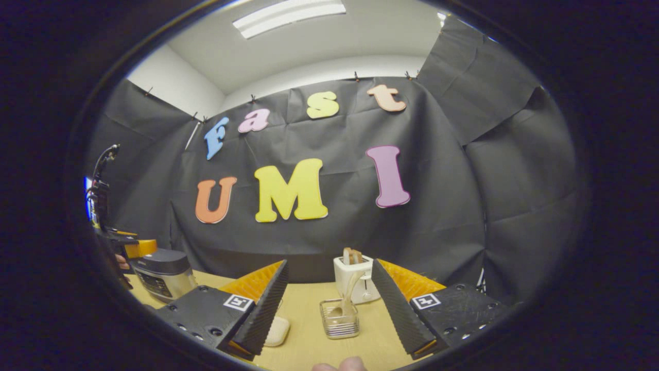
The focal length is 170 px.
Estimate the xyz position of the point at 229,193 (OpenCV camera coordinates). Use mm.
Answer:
(-528, -46, 809)

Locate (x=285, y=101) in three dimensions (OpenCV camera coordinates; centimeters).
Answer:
(-27.9, -77.3, 95.1)

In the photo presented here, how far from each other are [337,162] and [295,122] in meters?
0.419

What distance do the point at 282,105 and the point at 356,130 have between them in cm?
57.4

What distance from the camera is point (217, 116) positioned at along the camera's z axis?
1.095 meters

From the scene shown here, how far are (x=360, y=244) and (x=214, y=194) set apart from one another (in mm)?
831

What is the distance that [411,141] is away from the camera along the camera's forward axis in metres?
0.703

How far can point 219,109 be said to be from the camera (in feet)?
5.471

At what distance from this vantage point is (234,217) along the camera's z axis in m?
0.761

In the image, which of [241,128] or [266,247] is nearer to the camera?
[266,247]

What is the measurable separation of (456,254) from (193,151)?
186.0cm

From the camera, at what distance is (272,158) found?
81.9 cm

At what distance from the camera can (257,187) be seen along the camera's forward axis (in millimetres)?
790

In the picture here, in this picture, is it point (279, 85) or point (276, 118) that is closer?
point (276, 118)

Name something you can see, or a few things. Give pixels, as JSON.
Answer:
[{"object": "cooker", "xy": [162, 276]}, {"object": "wire chopstick holder", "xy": [340, 319]}, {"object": "cream container", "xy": [276, 331]}, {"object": "wooden spoon", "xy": [351, 291]}]

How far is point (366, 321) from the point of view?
12.70 inches

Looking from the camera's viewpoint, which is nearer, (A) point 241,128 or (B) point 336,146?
(B) point 336,146

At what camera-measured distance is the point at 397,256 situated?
0.642 m
